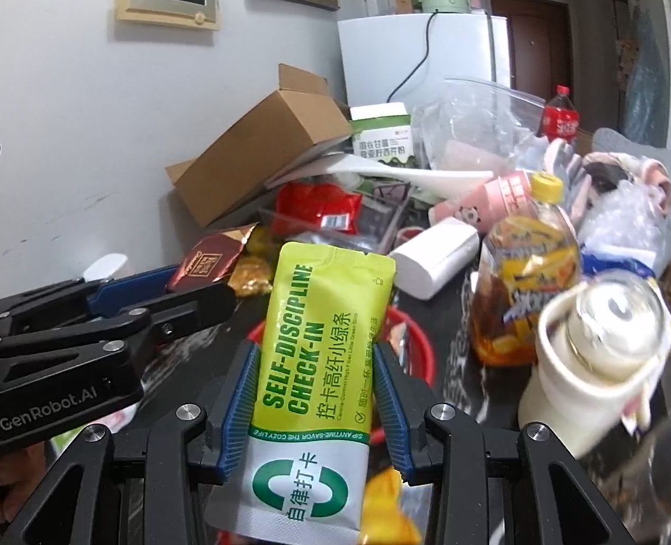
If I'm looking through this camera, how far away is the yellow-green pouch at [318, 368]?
116 mm

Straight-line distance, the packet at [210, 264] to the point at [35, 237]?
362 mm

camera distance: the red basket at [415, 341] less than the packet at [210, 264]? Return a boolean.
false

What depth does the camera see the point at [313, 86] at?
471 mm

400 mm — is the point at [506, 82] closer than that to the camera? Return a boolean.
false

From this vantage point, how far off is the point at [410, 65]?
794 mm

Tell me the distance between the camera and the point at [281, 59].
720 mm

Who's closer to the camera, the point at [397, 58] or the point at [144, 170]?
the point at [144, 170]

